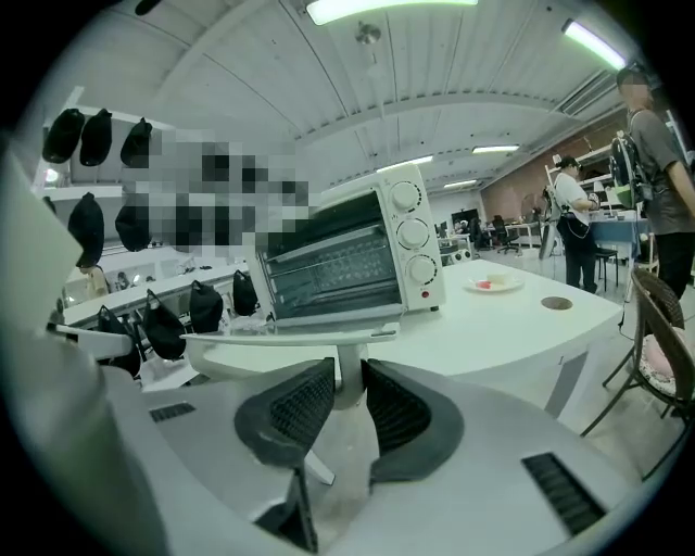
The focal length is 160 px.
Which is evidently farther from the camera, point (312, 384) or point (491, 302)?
point (491, 302)

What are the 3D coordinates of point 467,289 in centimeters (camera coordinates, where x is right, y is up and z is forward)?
(28.5, -2.5, 34.9)

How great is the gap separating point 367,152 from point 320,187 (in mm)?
1613

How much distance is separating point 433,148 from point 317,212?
14.081 feet

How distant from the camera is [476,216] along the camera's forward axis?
160.69 inches

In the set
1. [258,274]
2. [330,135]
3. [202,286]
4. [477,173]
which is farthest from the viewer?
[477,173]

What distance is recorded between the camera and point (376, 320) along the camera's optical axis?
0.31 m

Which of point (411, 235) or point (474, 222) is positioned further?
point (474, 222)

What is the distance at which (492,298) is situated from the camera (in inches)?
10.57

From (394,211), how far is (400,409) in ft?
0.86

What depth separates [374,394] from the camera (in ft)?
0.30

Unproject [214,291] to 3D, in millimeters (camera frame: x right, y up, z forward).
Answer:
(-611, -57, 615)

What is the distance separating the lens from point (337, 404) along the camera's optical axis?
98 millimetres

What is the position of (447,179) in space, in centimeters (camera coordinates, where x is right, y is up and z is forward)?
(283.1, 287.9, 392.1)

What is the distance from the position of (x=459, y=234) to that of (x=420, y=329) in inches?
197.44

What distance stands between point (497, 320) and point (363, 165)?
4153mm

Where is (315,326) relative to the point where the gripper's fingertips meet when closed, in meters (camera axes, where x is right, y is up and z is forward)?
(-0.070, -0.052, 0.243)

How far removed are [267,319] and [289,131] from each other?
2.75m

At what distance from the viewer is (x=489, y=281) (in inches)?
13.34

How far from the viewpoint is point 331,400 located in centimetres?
9.7

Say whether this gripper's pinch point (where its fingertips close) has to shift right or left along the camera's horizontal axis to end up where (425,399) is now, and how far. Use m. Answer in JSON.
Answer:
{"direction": "right", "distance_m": 0.039}

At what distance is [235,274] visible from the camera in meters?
0.80

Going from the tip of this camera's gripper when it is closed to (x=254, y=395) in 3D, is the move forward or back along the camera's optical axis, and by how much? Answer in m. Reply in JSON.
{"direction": "back", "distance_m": 0.048}

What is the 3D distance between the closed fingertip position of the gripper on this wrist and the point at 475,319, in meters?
0.24

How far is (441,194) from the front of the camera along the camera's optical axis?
167.80 inches

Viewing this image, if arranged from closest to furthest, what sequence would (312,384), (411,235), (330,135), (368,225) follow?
(312,384)
(411,235)
(368,225)
(330,135)
